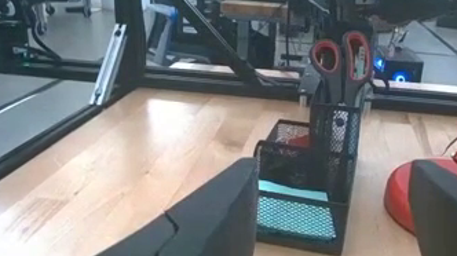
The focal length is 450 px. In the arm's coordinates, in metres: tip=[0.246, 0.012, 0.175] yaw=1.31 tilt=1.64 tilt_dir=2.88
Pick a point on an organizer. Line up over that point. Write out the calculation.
Organizer: pixel (315, 180)
Going straight down, the gripper lands: below the picture
Gap right in the picture ≈ 0.025 m
Gap up in the picture ≈ 0.337 m
Picture right, in the arm's axes = (cos(yaw), sin(yaw)) = (cos(1.31), sin(1.31)) = (0.258, 0.966)
Picture up, in the arm's axes = (-sin(yaw), cos(yaw)) = (-0.966, 0.258)
Move = gap right · picture right + gap up · picture up = 0.025 · (0.258, 0.966) + 0.337 · (-0.966, 0.258) = (-0.319, 0.111) m
New position = tip + move = (0.246, 0.012) + (-0.319, 0.111) = (-0.073, 0.123) m
Distance to move = √((-0.319)² + 0.111²) = 0.338 m
Lined up before moving (within 0.02 m)? 0.338 ≥ 0.02, so no
